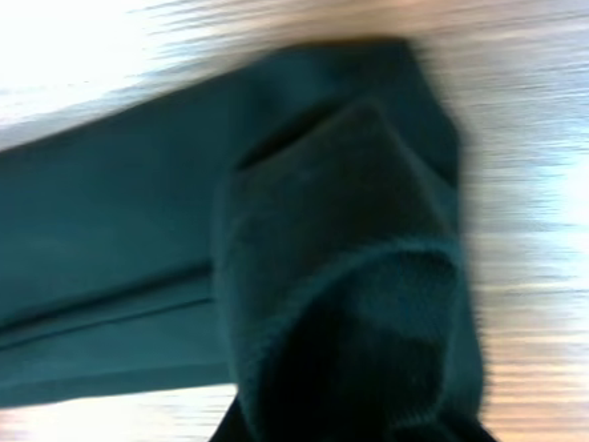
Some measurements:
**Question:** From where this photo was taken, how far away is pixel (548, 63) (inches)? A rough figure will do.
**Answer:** Estimated at 5 in.

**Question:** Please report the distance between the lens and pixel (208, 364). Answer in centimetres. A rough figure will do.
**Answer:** It's 21 cm away.

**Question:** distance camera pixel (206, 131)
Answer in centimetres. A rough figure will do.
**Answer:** Roughly 14 cm from the viewpoint.

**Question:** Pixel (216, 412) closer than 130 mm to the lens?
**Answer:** No

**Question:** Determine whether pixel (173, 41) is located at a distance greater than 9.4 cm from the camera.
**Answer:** Yes

